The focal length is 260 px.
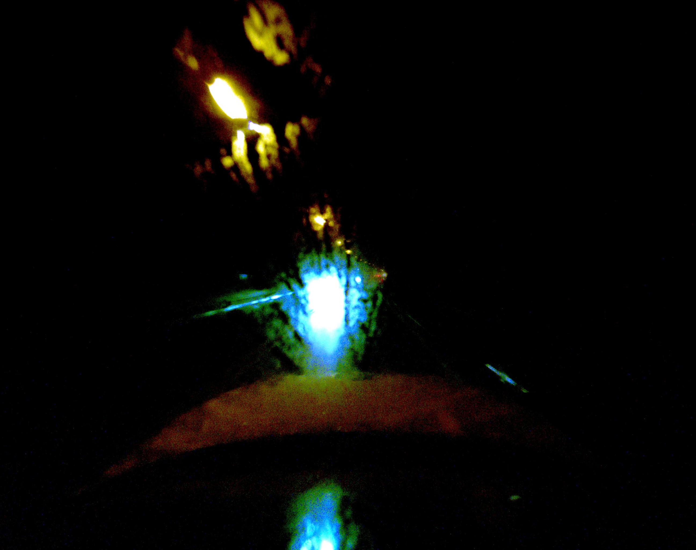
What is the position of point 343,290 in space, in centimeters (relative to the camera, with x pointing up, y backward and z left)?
(-164, -2591, 97)

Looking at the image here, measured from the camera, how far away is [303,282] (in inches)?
1201

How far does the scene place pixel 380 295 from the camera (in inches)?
798

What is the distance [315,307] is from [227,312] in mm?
3774

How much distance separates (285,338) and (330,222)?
11.8 m

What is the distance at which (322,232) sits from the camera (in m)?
20.0

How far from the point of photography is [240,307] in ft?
40.3

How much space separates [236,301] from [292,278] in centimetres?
1223

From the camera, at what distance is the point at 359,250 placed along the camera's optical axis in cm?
4008

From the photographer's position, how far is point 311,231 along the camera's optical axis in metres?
20.6

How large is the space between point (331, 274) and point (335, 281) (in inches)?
29.6

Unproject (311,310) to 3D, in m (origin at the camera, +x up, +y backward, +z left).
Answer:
(-1.61, -11.42, 1.83)

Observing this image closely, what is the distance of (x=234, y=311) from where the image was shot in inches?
449

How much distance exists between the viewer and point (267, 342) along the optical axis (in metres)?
5.99

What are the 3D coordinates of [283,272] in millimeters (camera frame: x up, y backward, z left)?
(87, -24032, 6404)

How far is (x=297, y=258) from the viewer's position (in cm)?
2841
